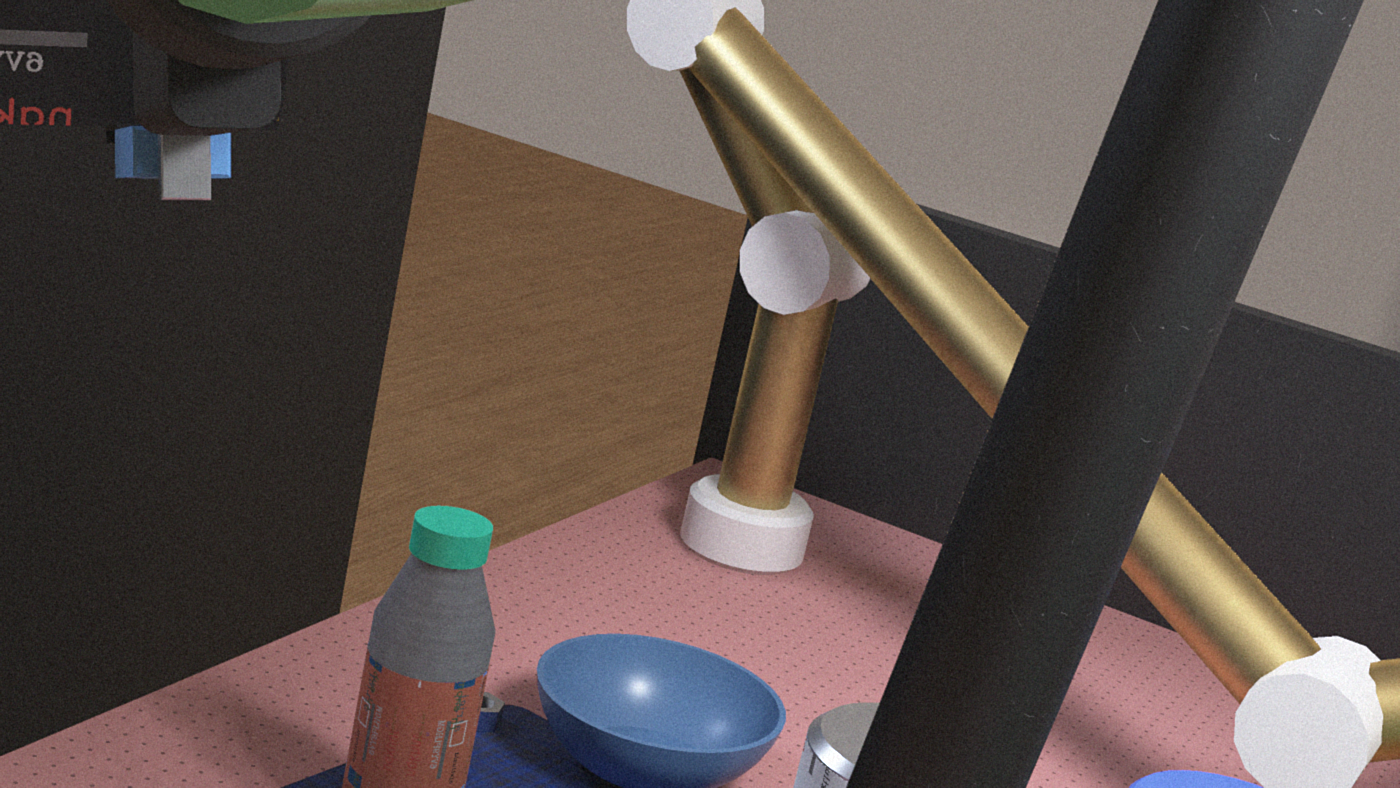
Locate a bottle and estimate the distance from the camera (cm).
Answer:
(426,660), 79.6 cm

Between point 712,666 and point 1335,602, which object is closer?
point 712,666

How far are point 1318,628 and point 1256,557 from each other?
52mm

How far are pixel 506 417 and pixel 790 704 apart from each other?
2.66 m

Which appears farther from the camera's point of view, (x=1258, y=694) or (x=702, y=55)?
(x=702, y=55)

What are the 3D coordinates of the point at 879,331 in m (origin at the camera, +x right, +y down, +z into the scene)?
(0.110, -0.038, 1.311)

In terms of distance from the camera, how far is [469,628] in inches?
31.53

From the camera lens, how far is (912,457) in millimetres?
1315

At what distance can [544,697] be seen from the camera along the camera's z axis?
916 mm

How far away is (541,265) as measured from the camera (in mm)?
4718

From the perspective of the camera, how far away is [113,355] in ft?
4.11

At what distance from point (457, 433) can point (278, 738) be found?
104.31 inches

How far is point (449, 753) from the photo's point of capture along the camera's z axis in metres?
0.81

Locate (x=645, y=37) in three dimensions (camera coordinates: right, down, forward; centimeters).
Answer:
(-3.0, -19.6, 117.3)

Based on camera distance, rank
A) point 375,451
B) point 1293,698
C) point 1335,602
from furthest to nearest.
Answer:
1. point 375,451
2. point 1335,602
3. point 1293,698

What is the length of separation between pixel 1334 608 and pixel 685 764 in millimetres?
486

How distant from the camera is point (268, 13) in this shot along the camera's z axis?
0.38 meters

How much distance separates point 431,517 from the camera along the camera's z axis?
80.4 cm
